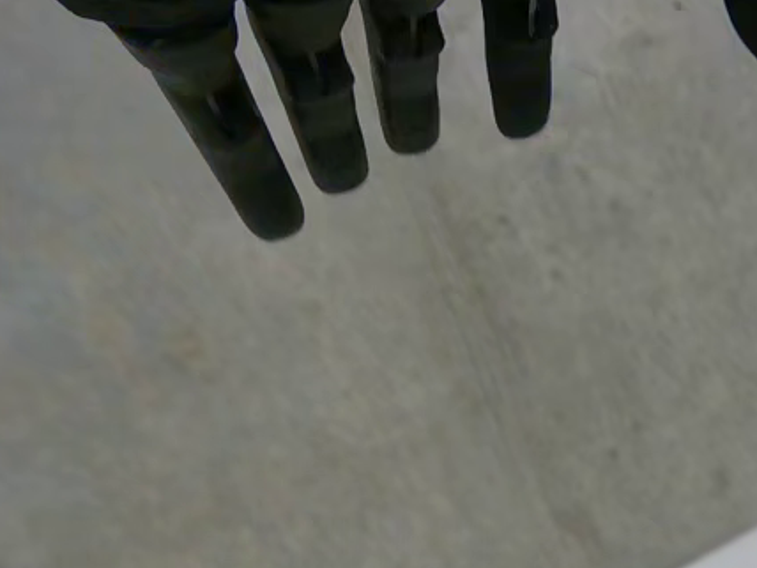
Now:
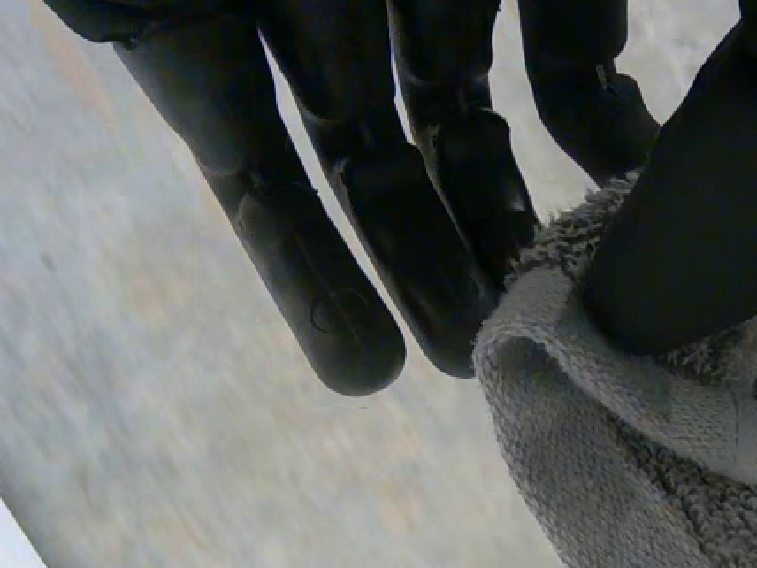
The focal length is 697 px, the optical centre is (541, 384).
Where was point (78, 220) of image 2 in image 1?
out of view
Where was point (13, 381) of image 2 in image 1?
out of view
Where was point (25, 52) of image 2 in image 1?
out of view
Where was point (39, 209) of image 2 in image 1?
out of view
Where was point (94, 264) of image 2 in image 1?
out of view
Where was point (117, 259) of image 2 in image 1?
out of view
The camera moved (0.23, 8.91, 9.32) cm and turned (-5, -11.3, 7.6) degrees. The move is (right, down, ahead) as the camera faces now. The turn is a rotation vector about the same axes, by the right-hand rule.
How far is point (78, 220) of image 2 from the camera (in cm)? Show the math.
Same point in image 1: out of view, so can't triangulate
Depth ≈ 54.8 cm
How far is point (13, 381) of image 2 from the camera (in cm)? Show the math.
Same point in image 1: out of view, so can't triangulate
Depth ≈ 54.8 cm
